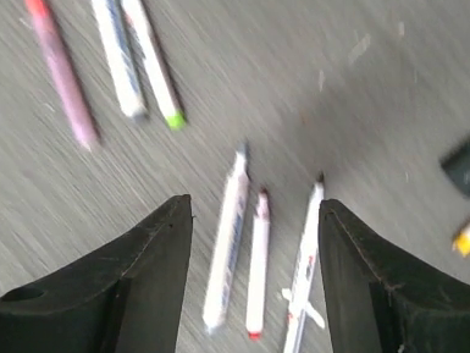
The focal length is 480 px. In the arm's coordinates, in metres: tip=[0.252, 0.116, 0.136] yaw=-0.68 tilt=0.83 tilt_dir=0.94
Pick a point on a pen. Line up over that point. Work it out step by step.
Pen: at (54, 53)
Where the gripper would land: (268, 171)
Offset right in the image ≈ -0.119 m
Offset up in the image ≈ 0.066 m
Image right, in the arm's axes = (cos(yaw), sin(yaw)) = (cos(-0.68), sin(-0.68)) = (0.778, -0.629)
Image up, in the arm's axes = (-sin(yaw), cos(yaw)) = (0.629, 0.778)
Move = offset right · image right + offset up · image up = -0.119 · (0.778, -0.629) + 0.066 · (0.629, 0.778) = (-0.051, 0.126) m
Target = tip + move = (0.252, 0.116) + (-0.051, 0.126) = (0.201, 0.242) m
Distance to move = √((-0.051)² + 0.126²) = 0.136 m
Lined up already (within 0.02 m)? 0.136 ≥ 0.02, so no
